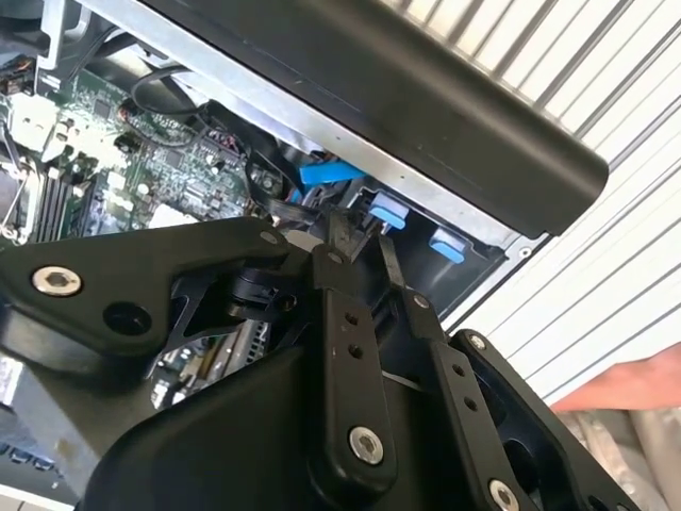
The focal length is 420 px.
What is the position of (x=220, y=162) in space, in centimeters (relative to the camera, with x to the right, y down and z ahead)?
(-9.1, -7.0, 32.4)

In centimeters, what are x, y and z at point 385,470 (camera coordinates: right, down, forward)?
(0.7, 3.3, 6.3)

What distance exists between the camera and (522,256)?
175 mm

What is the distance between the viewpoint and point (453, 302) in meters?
0.203

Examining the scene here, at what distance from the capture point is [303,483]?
63 mm

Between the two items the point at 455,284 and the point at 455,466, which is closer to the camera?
the point at 455,466

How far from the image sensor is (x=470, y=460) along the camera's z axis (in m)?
0.070

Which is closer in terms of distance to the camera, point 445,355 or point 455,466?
point 455,466

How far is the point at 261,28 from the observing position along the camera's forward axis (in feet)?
0.444

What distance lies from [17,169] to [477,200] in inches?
14.37

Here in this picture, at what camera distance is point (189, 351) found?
0.444 metres

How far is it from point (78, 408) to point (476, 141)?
139mm

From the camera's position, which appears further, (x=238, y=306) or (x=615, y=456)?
(x=615, y=456)

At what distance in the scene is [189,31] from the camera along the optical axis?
13.8cm

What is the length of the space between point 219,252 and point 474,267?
139 mm

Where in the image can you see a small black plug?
(348, 224)

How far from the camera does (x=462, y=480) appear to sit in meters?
0.068

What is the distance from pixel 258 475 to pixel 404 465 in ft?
0.087
